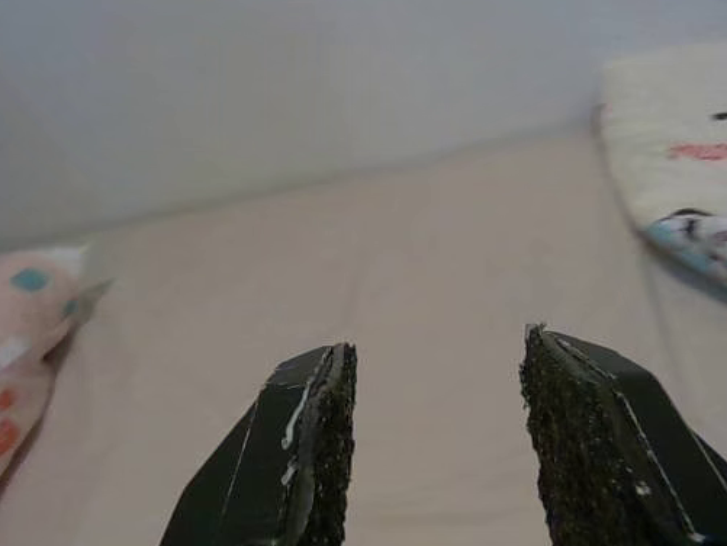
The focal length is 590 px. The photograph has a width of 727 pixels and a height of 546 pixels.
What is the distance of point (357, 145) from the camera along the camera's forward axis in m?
0.940

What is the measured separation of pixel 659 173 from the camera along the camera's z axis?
2.171ft

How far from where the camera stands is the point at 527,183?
2.641 feet

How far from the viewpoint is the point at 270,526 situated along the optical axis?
60 millimetres

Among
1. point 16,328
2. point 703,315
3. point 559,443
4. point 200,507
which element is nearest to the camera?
point 200,507

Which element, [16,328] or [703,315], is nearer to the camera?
[703,315]

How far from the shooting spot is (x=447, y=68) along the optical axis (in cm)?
86.7

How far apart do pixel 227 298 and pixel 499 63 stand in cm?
51.0

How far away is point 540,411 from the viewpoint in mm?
98

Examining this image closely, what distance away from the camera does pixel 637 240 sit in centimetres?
63.4

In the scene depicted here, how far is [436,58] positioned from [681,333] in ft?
1.736

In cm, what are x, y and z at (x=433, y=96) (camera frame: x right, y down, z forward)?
(10.4, -26.1, 89.0)

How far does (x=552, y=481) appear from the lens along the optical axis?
0.292 feet

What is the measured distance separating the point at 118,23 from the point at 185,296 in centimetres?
40.9

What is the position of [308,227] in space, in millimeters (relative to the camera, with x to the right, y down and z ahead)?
(-80, -65, 868)

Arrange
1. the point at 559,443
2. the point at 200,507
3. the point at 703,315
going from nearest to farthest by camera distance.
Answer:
the point at 200,507
the point at 559,443
the point at 703,315

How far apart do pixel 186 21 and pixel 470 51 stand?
1.336 feet

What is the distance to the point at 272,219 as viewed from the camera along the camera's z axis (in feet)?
3.013

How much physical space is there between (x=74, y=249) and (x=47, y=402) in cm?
21.8

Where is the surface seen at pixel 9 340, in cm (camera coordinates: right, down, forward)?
(-40.8, 7.9, 68.9)

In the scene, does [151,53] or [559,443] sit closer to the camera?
[559,443]

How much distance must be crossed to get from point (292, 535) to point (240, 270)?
0.783 metres

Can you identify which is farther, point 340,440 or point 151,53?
point 151,53
